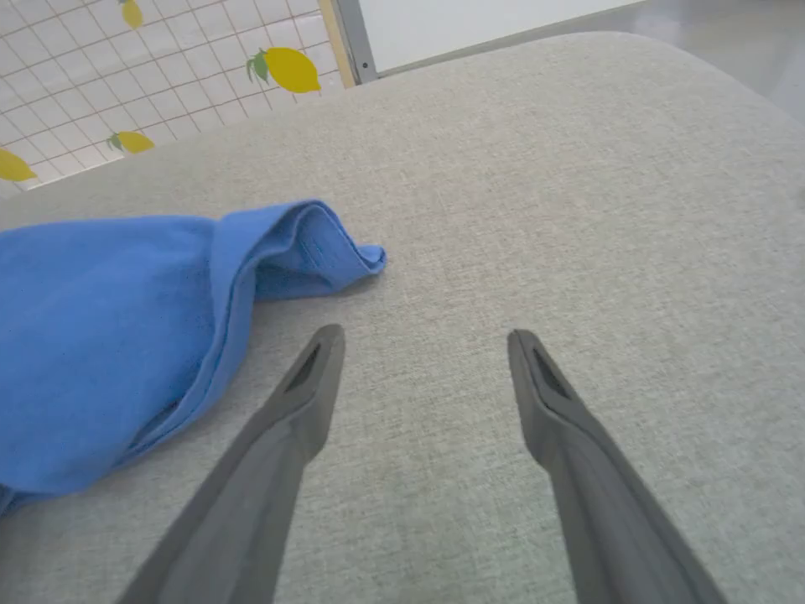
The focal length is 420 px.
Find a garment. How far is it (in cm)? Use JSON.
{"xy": [61, 328], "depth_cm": 14.4}
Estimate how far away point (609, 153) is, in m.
0.238
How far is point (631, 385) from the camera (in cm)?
15.6
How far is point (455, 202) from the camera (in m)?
0.227
